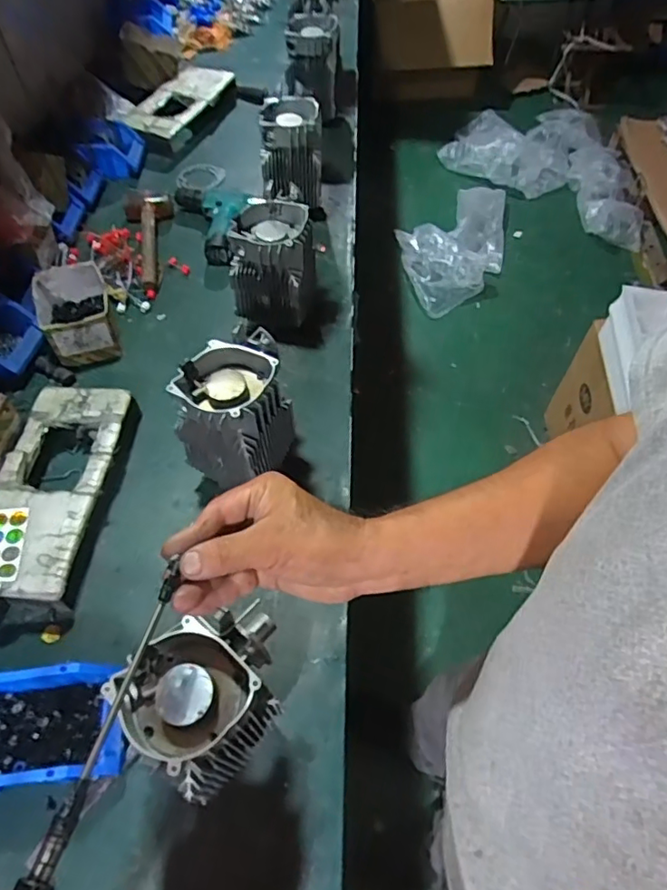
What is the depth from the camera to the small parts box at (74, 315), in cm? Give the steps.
Opposite edges: (62, 265), (86, 366)
Real size across the line of sight: about 18.4 cm
Size in pixels = sqrt((86 - 62)^2 + (366 - 265)^2) = 104 px
Focal length: about 560 px
Depth = focal length * real size / size in pixels = 560 * 18.4 / 104 = 99.1 cm
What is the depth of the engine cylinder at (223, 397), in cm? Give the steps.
Opposite edges: (212, 340), (250, 480)
Real size across the line of sight: about 20.6 cm
Size in pixels = sqrt((250 - 212)^2 + (480 - 340)^2) = 145 px
Depth = focal length * real size / size in pixels = 560 * 20.6 / 145 = 79.6 cm
